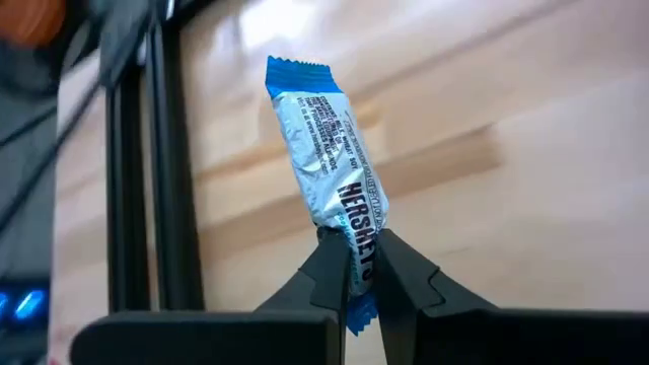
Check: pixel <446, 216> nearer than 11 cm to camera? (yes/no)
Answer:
No
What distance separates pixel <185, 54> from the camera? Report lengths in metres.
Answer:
0.282 m, roughly.
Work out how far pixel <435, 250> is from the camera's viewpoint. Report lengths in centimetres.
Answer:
16.7 cm, roughly.
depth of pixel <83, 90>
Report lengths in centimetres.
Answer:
I'd say 32.5 cm.
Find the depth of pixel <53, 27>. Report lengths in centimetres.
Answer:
Pixel <53, 27> sits about 201.4 cm away.
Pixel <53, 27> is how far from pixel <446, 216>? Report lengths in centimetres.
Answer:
273.6 cm or so.
